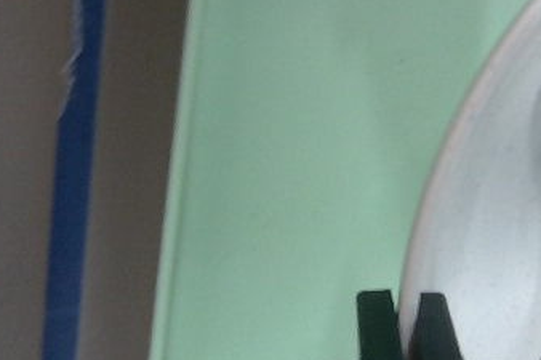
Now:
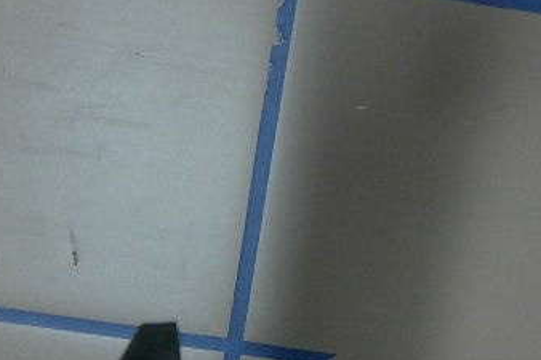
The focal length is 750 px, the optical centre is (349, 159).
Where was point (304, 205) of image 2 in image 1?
out of view
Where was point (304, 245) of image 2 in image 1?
out of view
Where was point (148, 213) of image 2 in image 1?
out of view
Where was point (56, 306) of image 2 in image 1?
out of view
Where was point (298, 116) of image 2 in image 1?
out of view
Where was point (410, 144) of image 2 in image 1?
out of view
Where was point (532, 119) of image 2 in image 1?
out of view
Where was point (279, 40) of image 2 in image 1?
out of view
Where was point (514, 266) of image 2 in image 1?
out of view
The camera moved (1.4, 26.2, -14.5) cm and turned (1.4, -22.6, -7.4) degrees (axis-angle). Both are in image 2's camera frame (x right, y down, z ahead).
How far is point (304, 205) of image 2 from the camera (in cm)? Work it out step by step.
In image 1: out of view, so can't triangulate
Estimated depth ≈ 44.1 cm
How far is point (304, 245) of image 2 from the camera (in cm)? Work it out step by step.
In image 1: out of view, so can't triangulate
Estimated depth ≈ 44.8 cm
